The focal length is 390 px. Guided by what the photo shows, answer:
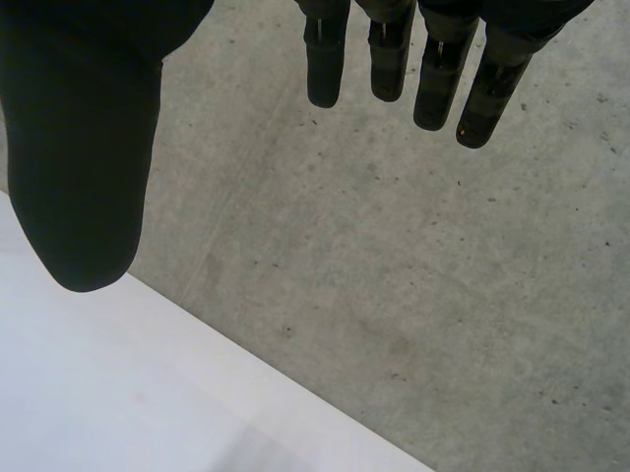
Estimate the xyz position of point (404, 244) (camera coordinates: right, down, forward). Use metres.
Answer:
(0.156, 0.020, 0.657)

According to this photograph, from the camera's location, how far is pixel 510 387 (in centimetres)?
63.1

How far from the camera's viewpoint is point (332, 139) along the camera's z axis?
0.68 meters

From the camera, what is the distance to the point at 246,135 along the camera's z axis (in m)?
0.71

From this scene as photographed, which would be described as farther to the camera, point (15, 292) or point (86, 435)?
point (15, 292)

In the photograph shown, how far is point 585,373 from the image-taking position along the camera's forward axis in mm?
606

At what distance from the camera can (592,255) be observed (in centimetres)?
59.6

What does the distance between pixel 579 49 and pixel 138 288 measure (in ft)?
2.78

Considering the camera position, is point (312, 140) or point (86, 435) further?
point (312, 140)

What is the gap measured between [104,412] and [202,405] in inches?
5.01

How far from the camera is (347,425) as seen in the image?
2.177 ft

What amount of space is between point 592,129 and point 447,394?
18.95 inches

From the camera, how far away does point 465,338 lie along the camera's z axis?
0.64 meters

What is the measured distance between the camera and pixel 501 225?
0.62 metres

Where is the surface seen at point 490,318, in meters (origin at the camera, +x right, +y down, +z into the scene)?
(0.294, 0.140, 0.633)

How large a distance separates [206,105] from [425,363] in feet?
2.00

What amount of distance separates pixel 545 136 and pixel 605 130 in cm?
8.3

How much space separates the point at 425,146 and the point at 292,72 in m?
0.27

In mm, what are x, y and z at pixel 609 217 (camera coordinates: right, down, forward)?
(457, -23, 588)

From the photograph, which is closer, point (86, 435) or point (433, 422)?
point (86, 435)

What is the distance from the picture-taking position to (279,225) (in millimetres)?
704
